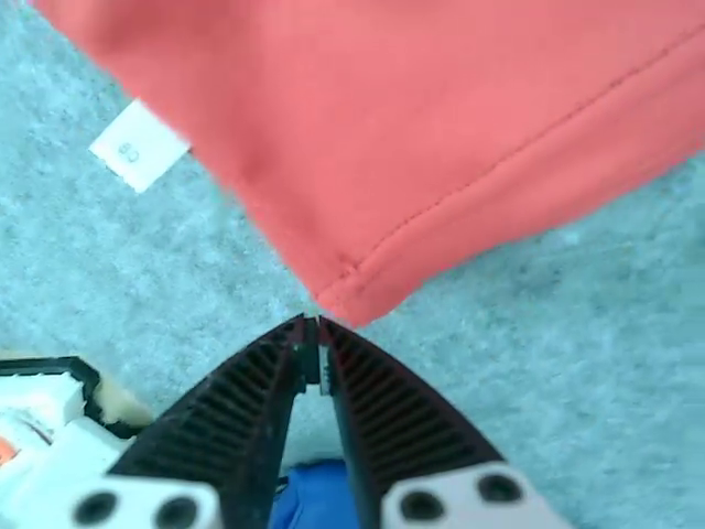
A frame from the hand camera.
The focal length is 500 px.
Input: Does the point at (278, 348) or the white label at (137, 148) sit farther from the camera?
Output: The white label at (137, 148).
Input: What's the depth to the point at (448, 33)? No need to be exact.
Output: 12 cm.
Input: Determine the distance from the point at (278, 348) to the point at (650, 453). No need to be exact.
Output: 17 cm.
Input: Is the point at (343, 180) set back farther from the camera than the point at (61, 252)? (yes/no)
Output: No.
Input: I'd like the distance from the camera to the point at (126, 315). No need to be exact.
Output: 21 cm.
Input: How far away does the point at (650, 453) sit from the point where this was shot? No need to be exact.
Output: 20 cm.
